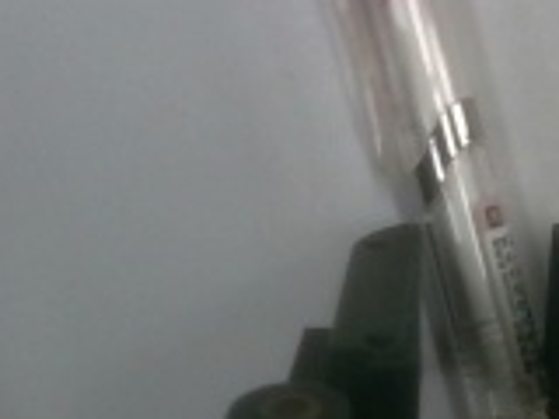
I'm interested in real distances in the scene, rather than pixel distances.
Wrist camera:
(1) distance from pixel <539, 172> to pixel <218, 158>? Round it. Spell it out.
Solution: five centimetres
(2) What's the range from the camera to pixel <518, 413>? Round it. Spell it out.
Solution: nine centimetres
(3) Report the depth value at pixel <218, 158>. Round it. Spell it out.
Solution: eleven centimetres
(4) What depth would a depth sensor at the camera report for pixel <539, 172>? Round it. Spell it out.
Solution: eleven centimetres
(5) Need depth of pixel <183, 368> from the camera. Round it. Spell it out.
Solution: eleven centimetres
(6) Depth reading at pixel <354, 1>? Round it. Spell it out.
Solution: eleven centimetres
(7) Please tell me the depth of pixel <536, 256> as seen from the camera. Round it. Spell it out.
Solution: eleven centimetres
